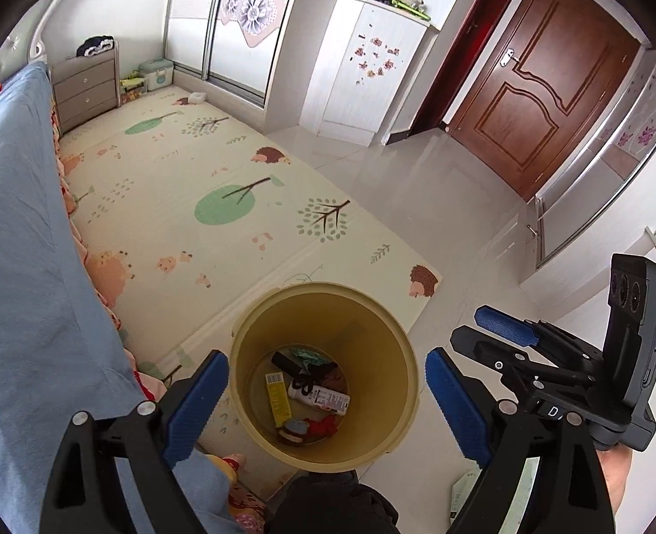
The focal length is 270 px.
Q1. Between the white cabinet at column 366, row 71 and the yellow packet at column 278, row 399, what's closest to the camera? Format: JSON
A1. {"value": "yellow packet"}

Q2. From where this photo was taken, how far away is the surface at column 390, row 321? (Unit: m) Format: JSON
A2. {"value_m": 0.427}

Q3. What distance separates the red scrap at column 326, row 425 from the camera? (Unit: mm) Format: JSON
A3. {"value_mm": 507}

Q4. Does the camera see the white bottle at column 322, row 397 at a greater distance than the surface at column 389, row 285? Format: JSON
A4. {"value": false}

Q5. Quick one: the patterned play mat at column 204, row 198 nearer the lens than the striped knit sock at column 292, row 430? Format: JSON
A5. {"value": false}

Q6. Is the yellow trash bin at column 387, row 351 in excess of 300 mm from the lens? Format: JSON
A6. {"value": true}

